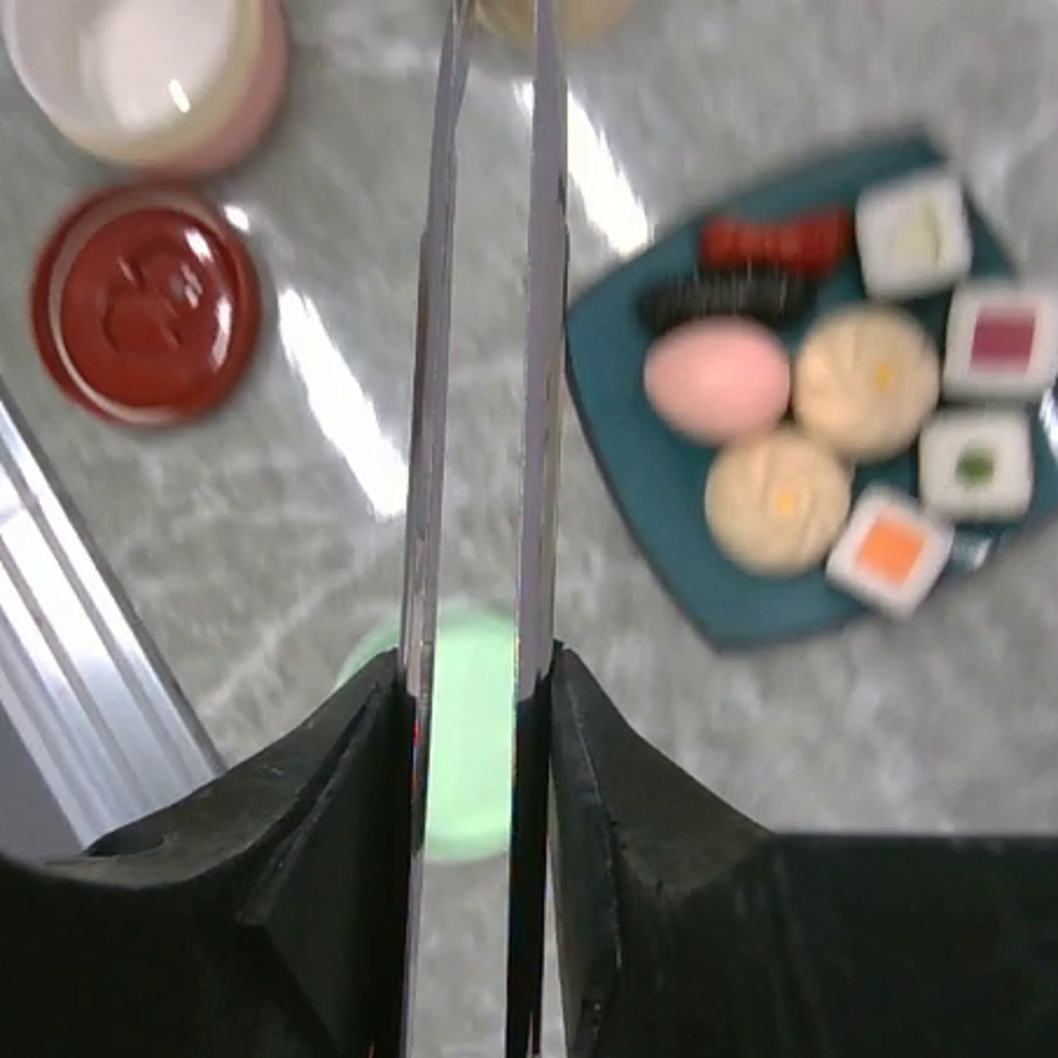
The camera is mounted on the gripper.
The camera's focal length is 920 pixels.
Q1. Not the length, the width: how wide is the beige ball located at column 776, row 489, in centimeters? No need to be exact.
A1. 6 centimeters

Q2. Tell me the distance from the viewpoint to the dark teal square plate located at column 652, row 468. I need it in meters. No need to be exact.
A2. 0.40 meters

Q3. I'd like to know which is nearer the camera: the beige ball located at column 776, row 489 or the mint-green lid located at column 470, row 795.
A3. the beige ball

